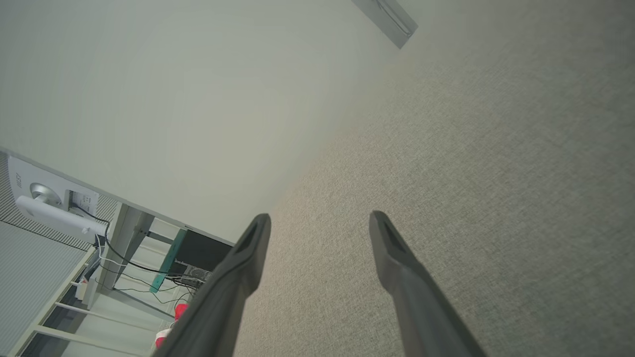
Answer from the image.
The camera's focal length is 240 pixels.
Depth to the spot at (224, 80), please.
0.652 meters from the camera.
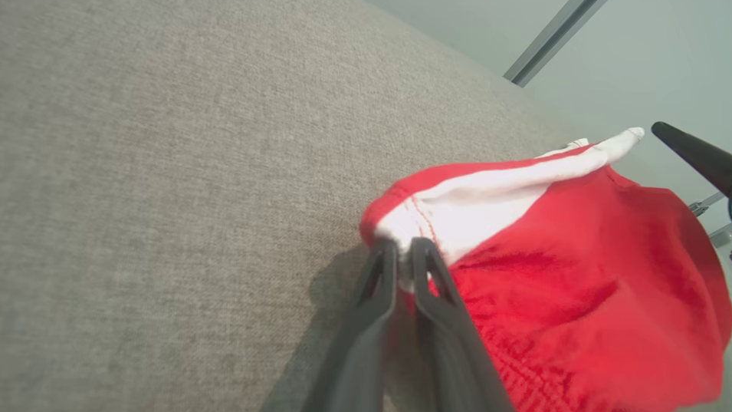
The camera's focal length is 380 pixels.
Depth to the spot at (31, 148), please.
0.108 meters from the camera.
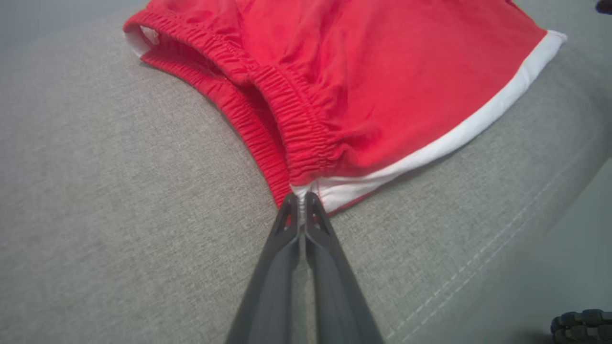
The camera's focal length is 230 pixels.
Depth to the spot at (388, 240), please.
0.114 meters from the camera.
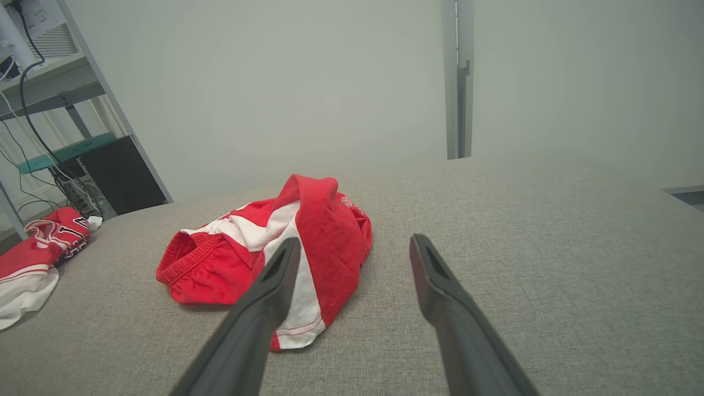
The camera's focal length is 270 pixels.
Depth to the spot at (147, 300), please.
0.292 meters from the camera.
